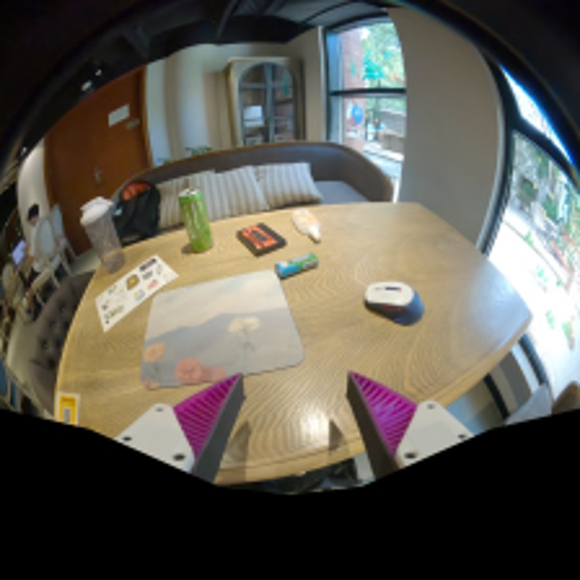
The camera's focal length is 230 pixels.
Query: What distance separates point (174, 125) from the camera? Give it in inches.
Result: 75.4in
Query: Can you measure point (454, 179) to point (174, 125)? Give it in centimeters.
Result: 288.5cm
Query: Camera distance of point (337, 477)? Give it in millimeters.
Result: 601mm
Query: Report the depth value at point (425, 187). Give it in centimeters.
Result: 104.9cm
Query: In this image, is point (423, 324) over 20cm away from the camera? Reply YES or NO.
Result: YES
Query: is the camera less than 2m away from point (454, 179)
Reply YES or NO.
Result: YES
